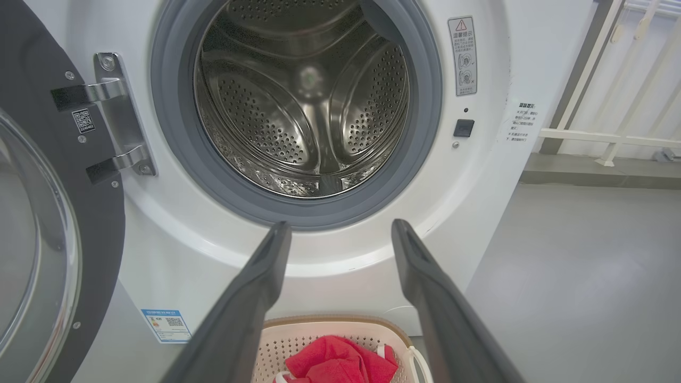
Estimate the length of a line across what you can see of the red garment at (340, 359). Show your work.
Physical span ≈ 18.8 cm
Opposite edges: (287, 359), (395, 359)
Span in the image = 395 − 287 = 108 px
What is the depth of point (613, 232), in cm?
116.0
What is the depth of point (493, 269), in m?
0.840
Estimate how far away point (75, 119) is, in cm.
22.9
